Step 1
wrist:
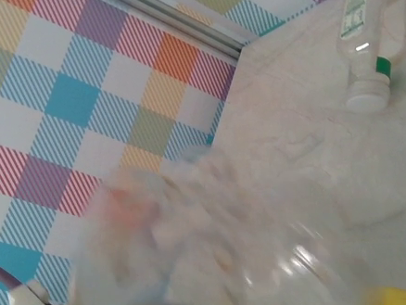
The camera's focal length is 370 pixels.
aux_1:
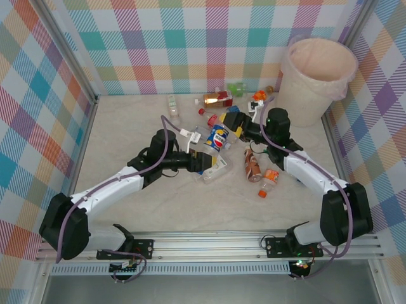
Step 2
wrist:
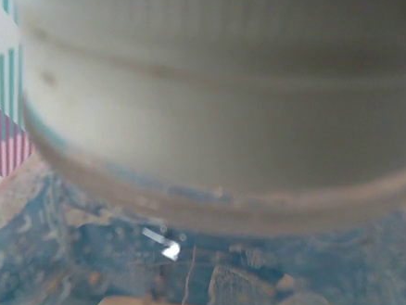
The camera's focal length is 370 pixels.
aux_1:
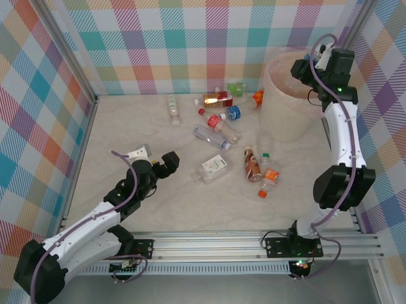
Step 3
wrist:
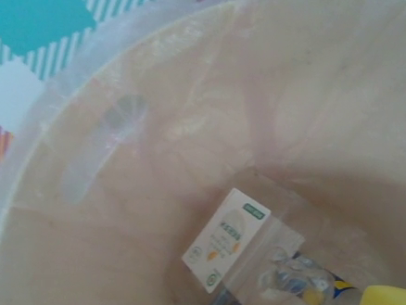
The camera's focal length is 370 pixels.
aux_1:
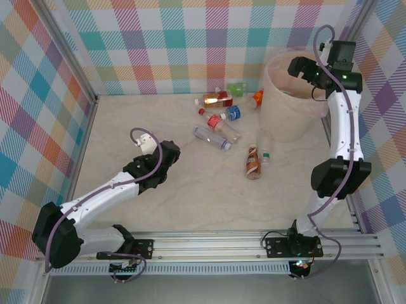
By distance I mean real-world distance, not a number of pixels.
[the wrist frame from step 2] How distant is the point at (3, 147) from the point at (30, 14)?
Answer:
7.3 inches.
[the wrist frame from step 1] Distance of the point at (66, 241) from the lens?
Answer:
27.4 inches.
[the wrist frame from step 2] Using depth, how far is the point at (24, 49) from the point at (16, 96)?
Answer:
2.5 inches.
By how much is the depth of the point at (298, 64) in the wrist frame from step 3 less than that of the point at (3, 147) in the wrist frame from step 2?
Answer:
6.6 inches.
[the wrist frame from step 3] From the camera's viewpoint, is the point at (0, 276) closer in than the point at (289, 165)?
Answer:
Yes.
